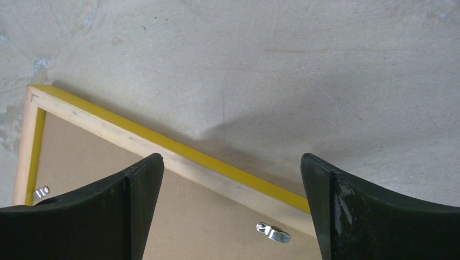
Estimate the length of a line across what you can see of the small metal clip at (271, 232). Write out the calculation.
Actual size ≈ 2.5 cm
Edges: (256, 225), (288, 241)
Size in pixels = √((288 − 256)² + (241 − 225)²) = 36 px
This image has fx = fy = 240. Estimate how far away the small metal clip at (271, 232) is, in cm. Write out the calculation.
Distance from the camera = focal length × actual size / size in pixels = 240 × 2.5 / 36 = 16.7 cm
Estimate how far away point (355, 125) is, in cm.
14.9
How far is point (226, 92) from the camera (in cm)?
16.8
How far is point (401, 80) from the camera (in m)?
0.139
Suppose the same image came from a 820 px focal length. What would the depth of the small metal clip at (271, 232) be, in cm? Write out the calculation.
Distance from the camera = focal length × actual size / size in pixels = 820 × 2.5 / 36 = 56.9 cm
